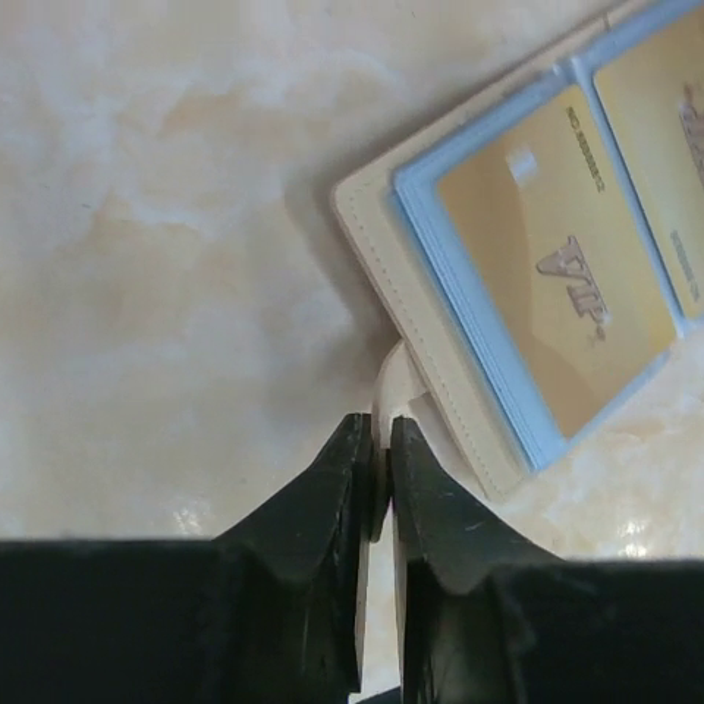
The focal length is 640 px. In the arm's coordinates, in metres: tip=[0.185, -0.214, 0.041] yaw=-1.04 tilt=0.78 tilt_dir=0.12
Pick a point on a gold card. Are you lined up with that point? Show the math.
Gold card: at (533, 198)
Going straight down, the gripper lands at: (337, 404)
Gap right in the image ≈ 0.049 m
Gap up in the image ≈ 0.056 m
Image right, in the arm's axes = (cos(yaw), sin(yaw)) = (cos(-1.04), sin(-1.04)) = (0.506, -0.862)
Image up, in the arm's axes = (-sin(yaw), cos(yaw)) = (0.862, 0.506)
Move = gap right × image right + gap up × image up = 0.049 × (0.506, -0.862) + 0.056 × (0.862, 0.506) = (0.073, -0.014) m
Target = tip + move = (0.185, -0.214) + (0.073, -0.014) = (0.258, -0.228) m
Length of the move = √(0.073² + (-0.014)²) = 0.074 m
Lined up (within 0.02 m)? 0.074 ≥ 0.02, so no
